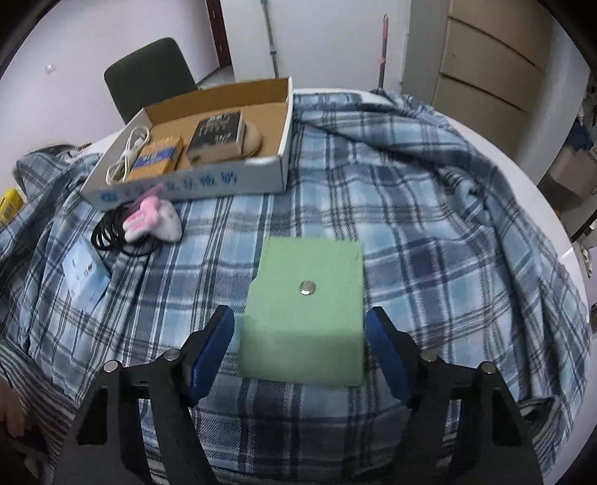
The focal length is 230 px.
Say which is more distant from the camera: the spot at (200, 171) or the spot at (214, 352).
The spot at (200, 171).
Along the viewing direction, how far away is the spot at (415, 295)?
Approx. 5.3 in.
How far into the scene is the spot at (238, 439), counting from the camera?
Approx. 3.8 in.
What distance is the spot at (212, 173) from the camera at?
Approx. 6.5 in.
Find the distance between the spot at (347, 196) and the camera.
Approx. 7.2 in.
Taking depth into account, what's the distance between the spot at (238, 439) and the spot at (212, 173)?
Approx. 7.4 in.
If I'm looking through this camera, how far away is the spot at (461, 222)?
Approx. 6.1 in.
